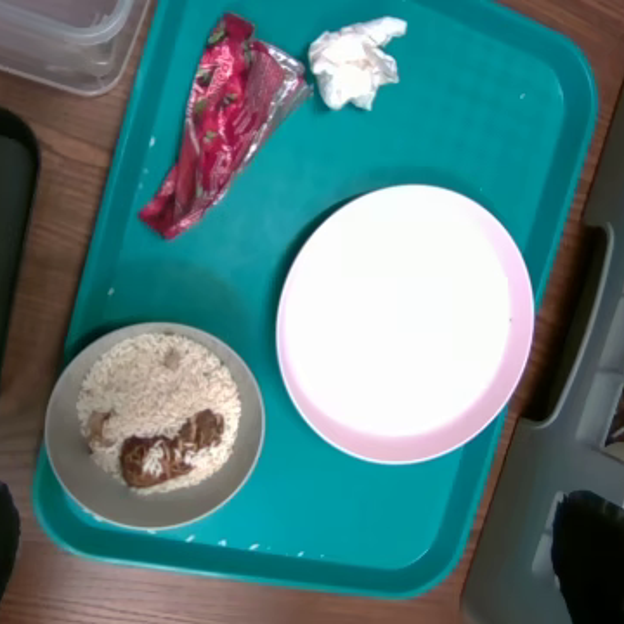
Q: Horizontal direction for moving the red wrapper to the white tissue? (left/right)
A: Right
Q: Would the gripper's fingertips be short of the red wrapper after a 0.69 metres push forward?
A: Nope
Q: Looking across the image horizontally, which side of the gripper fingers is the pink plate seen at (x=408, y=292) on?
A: Right
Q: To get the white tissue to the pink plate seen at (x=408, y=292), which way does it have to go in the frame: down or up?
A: Down
